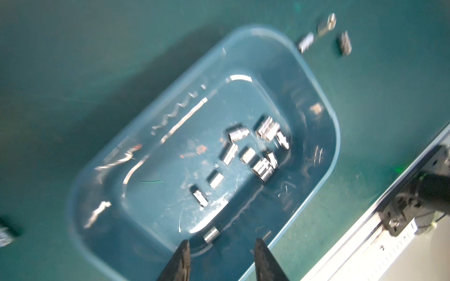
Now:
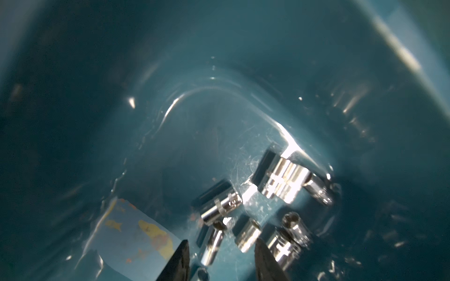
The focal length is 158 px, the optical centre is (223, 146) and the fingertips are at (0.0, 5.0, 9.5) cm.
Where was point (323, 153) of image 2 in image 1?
[286, 121]
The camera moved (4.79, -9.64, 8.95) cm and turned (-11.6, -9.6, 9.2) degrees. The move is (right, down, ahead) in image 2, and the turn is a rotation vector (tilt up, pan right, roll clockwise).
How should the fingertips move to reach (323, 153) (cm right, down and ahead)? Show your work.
In image 1: (286, 121)
Lens distortion: small
Without the rotation = (286, 121) rotated by (11.6, 9.6, -9.2) degrees = (316, 69)
Parallax in y = 69 - 153 = -84 px
Pixels from centre = 69 - 146 = -77 px
Depth = (focal length * move down - pixels from centre * move ahead) / parallax = (158 * (-9.64) - (-77) * 8.95) / (-84) = (-1523.12 - (-689.15)) / (-84) = -833.97 / (-84) = 9.9 cm
Right of the camera = (x - centre x) * depth / focal length = (323 - 223) * 9.9 / 158 = 6.3 cm
Down from the camera = (y - centre y) * depth / focal length = (153 - 146) * 9.9 / 158 = 0.4 cm
Offset = (right, down, depth) - fingertips = (6.3, 0.4, 9.9) - (0.0, 5.0, 9.5) = (6.3, -4.6, 0.4) cm
If I closed now, would that point be between the fingertips? no
